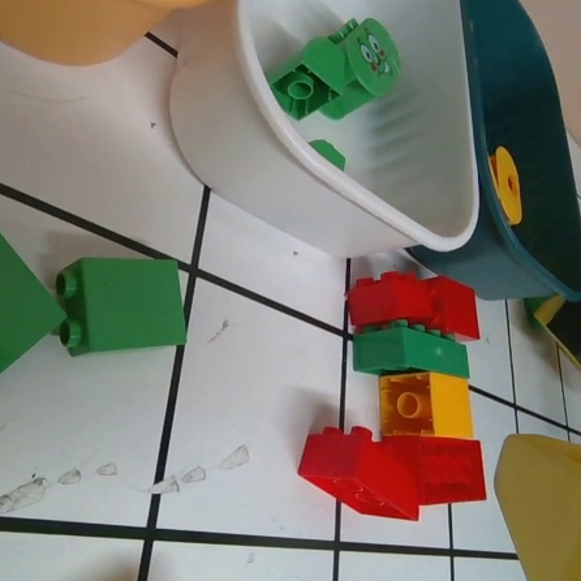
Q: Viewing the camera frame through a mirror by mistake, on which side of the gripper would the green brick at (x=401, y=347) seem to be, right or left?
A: left
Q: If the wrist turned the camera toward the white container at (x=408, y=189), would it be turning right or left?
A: right
